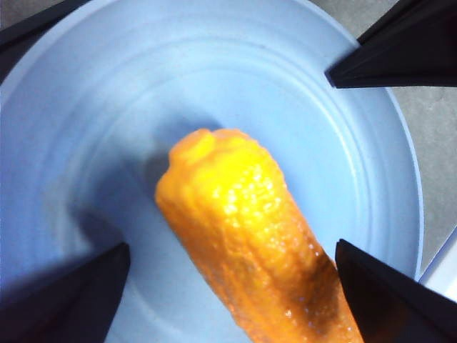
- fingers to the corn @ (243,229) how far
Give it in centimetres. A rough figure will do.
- 2 centimetres
